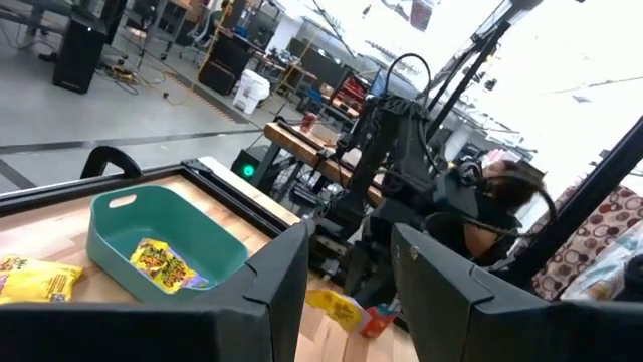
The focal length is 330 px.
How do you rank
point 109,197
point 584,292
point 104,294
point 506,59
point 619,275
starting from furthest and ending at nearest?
point 506,59 > point 584,292 > point 619,275 > point 109,197 > point 104,294

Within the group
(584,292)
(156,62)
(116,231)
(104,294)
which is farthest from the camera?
(156,62)

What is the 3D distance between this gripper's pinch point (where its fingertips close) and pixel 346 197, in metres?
0.584

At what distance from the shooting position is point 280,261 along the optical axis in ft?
0.248

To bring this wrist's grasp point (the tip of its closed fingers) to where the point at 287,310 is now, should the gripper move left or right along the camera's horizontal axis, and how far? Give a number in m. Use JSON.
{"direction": "left", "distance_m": 0.018}

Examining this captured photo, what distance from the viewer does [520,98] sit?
462.5 cm

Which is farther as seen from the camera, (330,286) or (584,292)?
(584,292)

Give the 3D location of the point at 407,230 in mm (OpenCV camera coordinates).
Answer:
(25, 14, 96)

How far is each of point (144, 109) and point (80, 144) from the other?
4.236 ft

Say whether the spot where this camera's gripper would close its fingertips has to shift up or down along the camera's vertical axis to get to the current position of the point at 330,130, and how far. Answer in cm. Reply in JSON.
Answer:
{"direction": "up", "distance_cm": 38.4}

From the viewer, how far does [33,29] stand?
3195 millimetres

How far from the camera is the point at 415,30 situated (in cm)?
486.2

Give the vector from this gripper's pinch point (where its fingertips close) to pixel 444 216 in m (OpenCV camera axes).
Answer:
(0.140, 0.022, 0.293)

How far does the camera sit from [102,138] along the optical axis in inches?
98.33

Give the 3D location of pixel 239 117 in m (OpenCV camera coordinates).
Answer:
(-1.335, -1.058, 5.178)

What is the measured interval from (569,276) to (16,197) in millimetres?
3592

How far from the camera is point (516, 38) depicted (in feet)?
14.025

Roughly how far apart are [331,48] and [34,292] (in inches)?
208.67

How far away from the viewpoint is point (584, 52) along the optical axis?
12.832 feet

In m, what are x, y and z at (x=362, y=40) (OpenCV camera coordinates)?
(0.603, -2.231, 5.067)

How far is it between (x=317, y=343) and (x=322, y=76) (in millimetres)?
5070

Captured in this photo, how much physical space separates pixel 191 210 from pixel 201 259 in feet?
0.268

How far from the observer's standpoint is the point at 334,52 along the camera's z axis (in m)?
5.134

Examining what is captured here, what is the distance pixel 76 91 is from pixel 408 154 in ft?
11.333

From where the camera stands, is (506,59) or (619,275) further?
(506,59)

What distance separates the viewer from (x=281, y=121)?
2.048 metres
